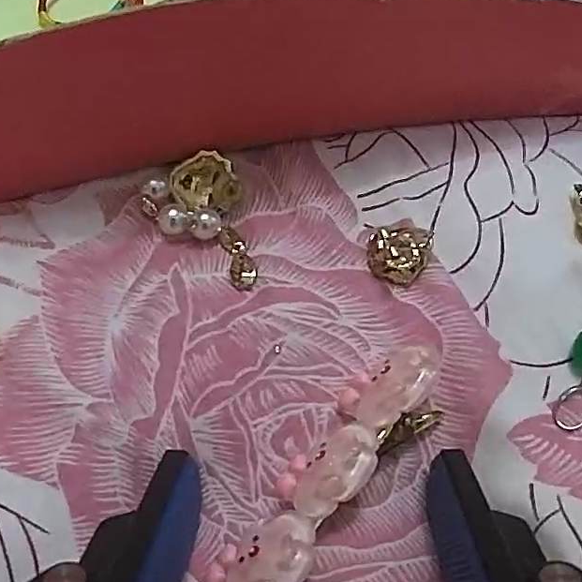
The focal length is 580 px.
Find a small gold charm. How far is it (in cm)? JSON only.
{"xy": [398, 248], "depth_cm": 13.2}
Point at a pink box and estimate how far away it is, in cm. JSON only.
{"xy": [148, 83], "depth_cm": 10.8}
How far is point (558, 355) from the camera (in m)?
0.120
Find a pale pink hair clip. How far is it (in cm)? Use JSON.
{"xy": [258, 571], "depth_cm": 9.2}
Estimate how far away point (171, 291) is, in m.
0.121
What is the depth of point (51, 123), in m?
0.109
